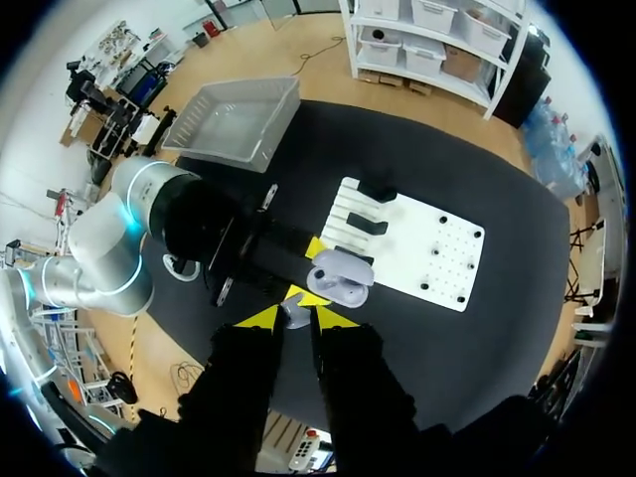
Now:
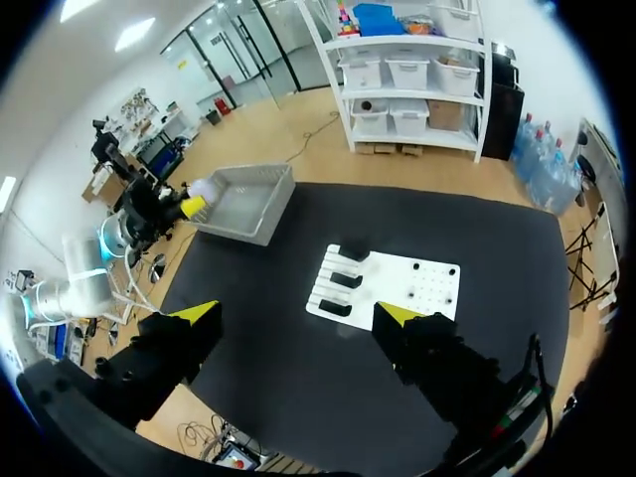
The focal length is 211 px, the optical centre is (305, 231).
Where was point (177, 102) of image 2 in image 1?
[161, 28]
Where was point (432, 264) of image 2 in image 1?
[459, 221]
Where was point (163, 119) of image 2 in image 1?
[145, 47]
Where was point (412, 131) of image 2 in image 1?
[424, 70]
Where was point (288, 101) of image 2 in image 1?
[286, 23]
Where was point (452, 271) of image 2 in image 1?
[477, 234]
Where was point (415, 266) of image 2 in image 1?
[442, 220]
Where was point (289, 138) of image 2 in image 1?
[285, 58]
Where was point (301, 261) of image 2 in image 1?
[308, 195]
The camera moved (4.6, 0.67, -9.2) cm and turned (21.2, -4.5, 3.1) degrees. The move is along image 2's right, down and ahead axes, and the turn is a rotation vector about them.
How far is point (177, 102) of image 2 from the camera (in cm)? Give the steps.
Match in image 1: (161, 28)
Lens distortion: too large to triangulate
Depth ~ 329.9 cm
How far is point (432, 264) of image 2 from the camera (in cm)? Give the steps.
Match in image 1: (459, 221)
Lens distortion: too large to triangulate
Depth ~ 36.3 cm
